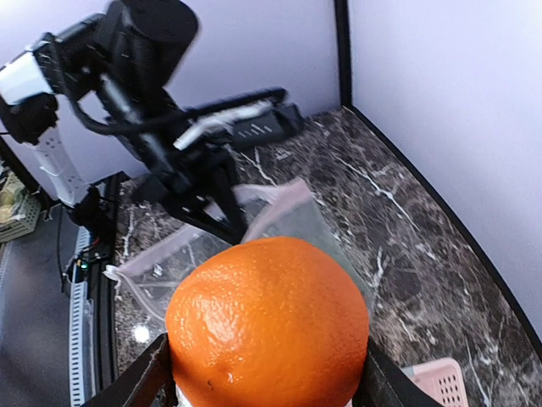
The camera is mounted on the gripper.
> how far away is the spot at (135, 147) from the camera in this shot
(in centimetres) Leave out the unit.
23.5
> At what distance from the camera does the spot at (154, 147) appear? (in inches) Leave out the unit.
8.9
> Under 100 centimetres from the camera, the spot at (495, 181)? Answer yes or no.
yes
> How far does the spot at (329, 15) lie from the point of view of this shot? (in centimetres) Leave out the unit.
65.5
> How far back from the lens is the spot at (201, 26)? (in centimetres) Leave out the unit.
59.4
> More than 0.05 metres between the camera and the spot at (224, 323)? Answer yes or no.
yes
